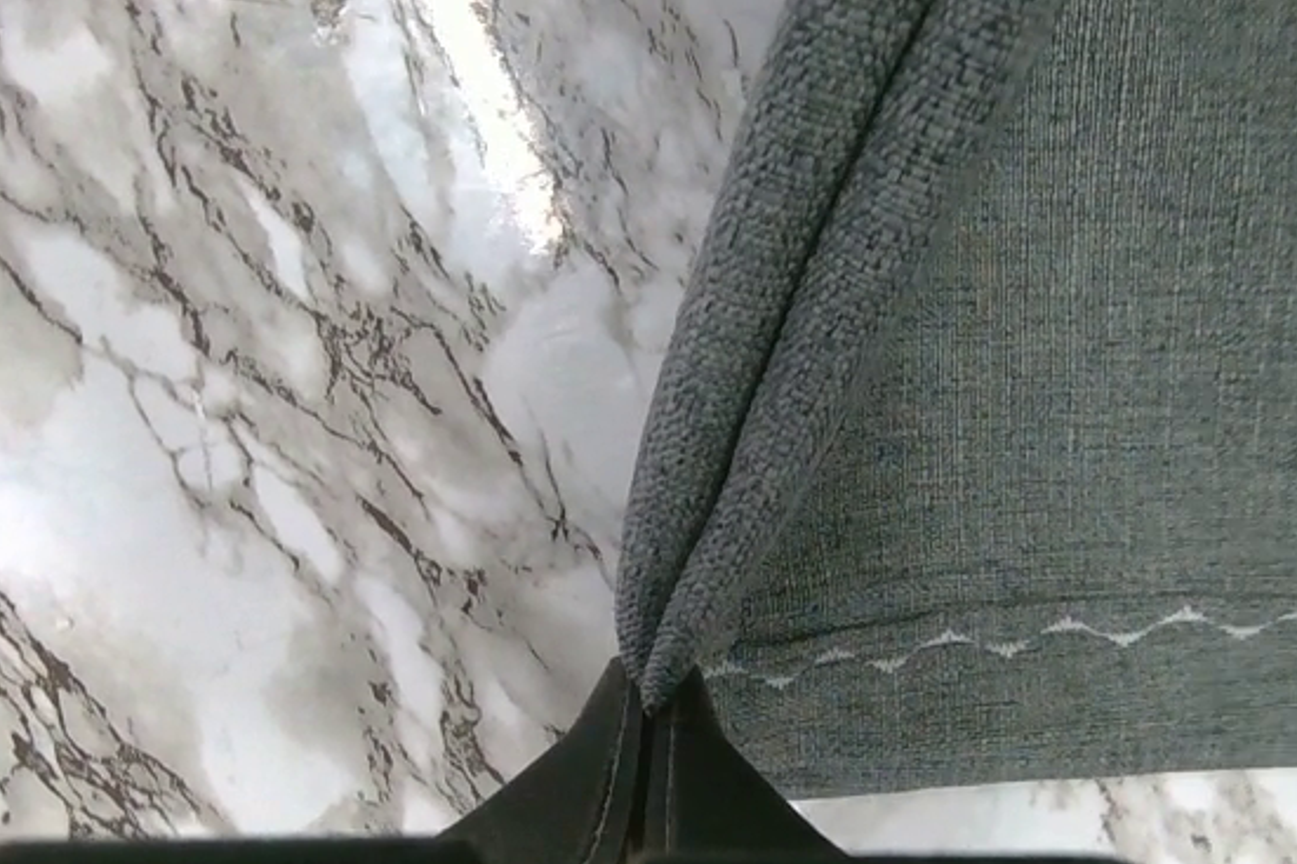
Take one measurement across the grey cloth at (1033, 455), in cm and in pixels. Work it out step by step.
True span ≈ 12.4 cm
Endpoints: (1033, 67), (1033, 775)
Apparent span = 775 - 67 = 708 px
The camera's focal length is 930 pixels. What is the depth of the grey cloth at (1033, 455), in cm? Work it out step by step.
Depth = focal length · true span / apparent span = 930 · 12.4 / 708 = 16.3 cm
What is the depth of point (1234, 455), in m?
0.163
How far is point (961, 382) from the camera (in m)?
0.158
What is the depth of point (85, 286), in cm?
15.8
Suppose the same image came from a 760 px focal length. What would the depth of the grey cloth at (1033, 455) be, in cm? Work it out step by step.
Depth = focal length · true span / apparent span = 760 · 12.4 / 708 = 13.3 cm
